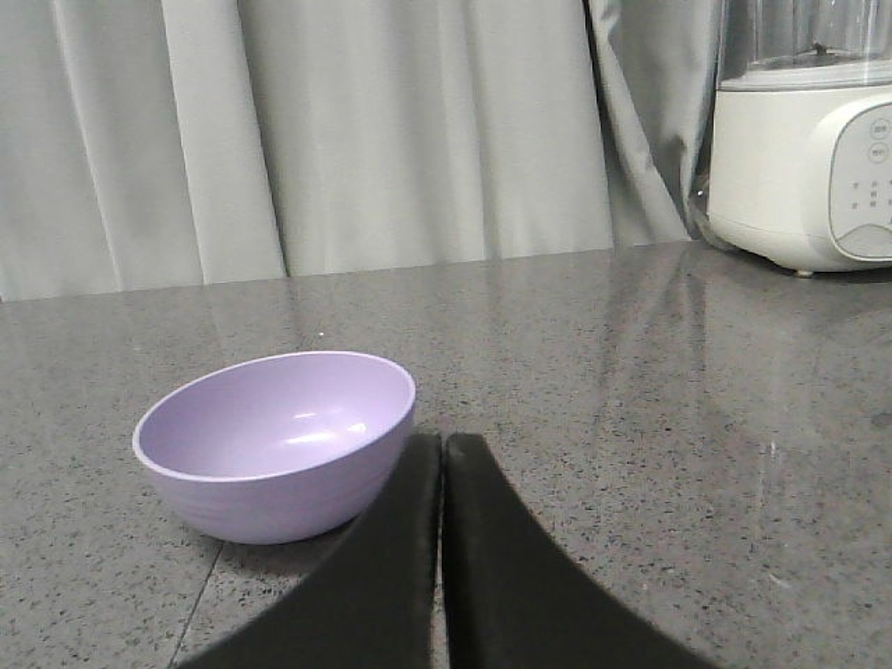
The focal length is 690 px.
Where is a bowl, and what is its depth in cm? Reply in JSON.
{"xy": [279, 438], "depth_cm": 38.7}
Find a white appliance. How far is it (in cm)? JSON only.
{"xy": [810, 152], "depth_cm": 58.0}
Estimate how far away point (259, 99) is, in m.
0.75
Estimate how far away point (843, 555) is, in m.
0.29
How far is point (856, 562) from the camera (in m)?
0.29
